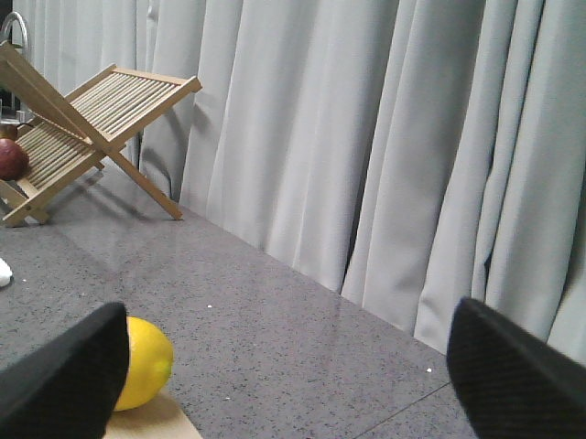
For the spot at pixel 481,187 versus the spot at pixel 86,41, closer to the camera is the spot at pixel 481,187.
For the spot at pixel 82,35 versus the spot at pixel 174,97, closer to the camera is the spot at pixel 174,97.
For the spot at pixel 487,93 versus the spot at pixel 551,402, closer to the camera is the spot at pixel 551,402.
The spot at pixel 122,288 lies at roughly 57 cm from the camera.
